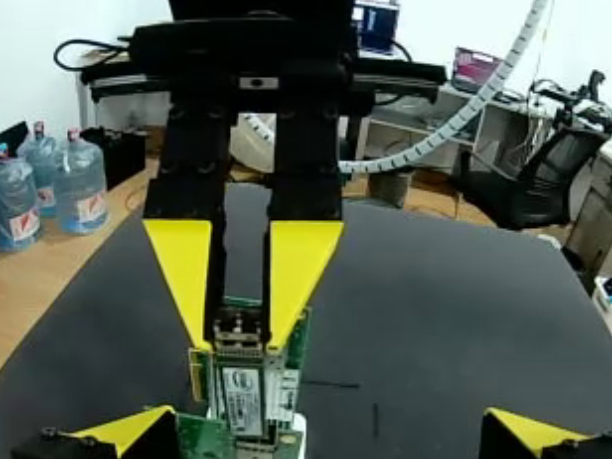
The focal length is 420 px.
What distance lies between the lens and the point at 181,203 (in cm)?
14.4

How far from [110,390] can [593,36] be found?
3385 millimetres

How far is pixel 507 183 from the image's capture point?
5.320ft

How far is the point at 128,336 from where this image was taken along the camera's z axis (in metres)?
0.37

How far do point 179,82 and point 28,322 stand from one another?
1573 mm

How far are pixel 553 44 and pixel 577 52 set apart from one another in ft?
0.65

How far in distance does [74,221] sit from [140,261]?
1.64 meters

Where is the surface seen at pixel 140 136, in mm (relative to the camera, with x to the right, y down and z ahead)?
(-1050, -602, 2465)

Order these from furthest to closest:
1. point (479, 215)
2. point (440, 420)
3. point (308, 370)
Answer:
point (479, 215), point (308, 370), point (440, 420)

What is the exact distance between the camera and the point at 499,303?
483mm

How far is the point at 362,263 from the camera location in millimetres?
529

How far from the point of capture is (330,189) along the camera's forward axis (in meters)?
0.15

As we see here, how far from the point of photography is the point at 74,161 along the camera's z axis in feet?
5.60

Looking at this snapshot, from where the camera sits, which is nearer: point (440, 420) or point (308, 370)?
point (440, 420)

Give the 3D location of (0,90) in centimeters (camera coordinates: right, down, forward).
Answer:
(-166.7, -79.1, 174.8)

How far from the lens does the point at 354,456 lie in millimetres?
291

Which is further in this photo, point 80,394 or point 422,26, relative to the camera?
point 422,26

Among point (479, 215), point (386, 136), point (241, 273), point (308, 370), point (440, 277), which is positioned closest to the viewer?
point (308, 370)

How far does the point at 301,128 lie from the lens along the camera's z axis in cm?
15.6

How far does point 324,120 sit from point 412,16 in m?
2.99

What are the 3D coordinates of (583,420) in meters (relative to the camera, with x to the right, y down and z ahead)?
(0.278, 0.188, 0.321)

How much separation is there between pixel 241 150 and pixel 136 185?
0.92 metres

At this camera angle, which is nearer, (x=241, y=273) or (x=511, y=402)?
(x=511, y=402)
